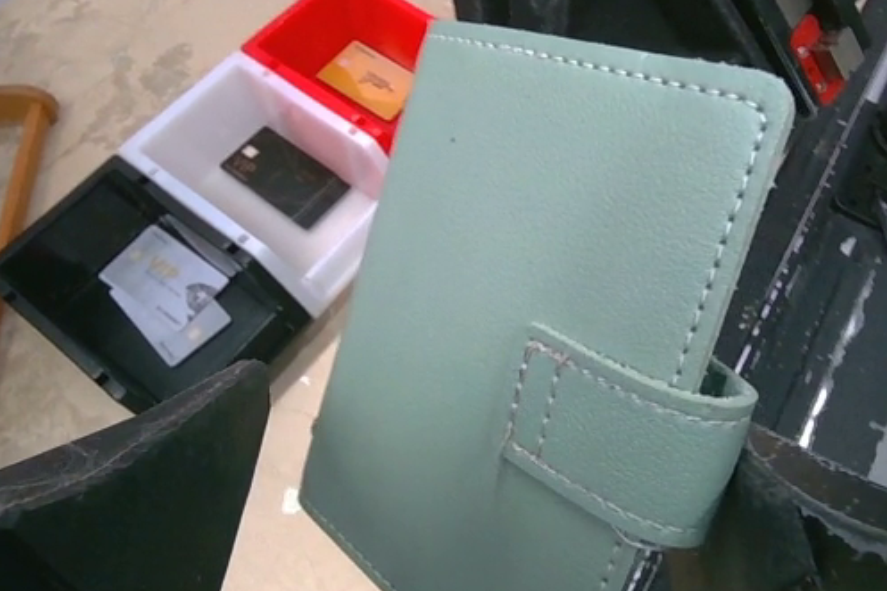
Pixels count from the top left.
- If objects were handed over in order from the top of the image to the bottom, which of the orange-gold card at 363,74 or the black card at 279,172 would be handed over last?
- The black card
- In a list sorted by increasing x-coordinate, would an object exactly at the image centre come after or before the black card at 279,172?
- After
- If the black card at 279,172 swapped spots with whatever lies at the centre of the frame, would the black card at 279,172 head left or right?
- Right
